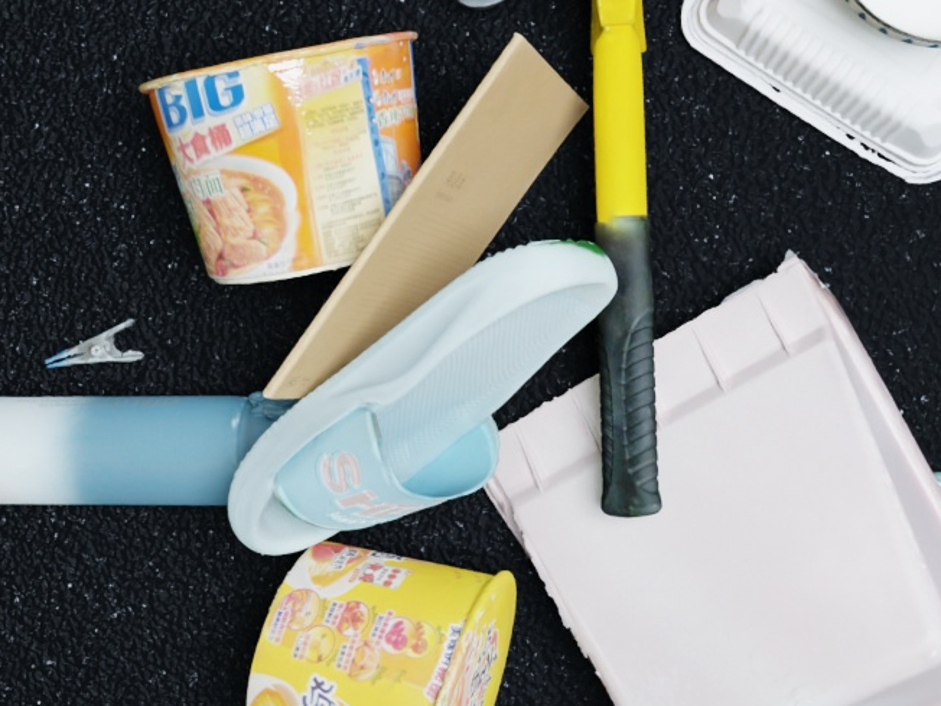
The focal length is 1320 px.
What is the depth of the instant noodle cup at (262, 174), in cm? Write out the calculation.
Edge pixels: (139, 89), (415, 34)
Real span ≈ 15.1 cm
Span in pixels = sqrt((415 - 139)^2 + (89 - 34)^2) = 281 px
Depth = focal length * real span / span in pixels = 1320 * 15.1 / 281 = 70.9 cm
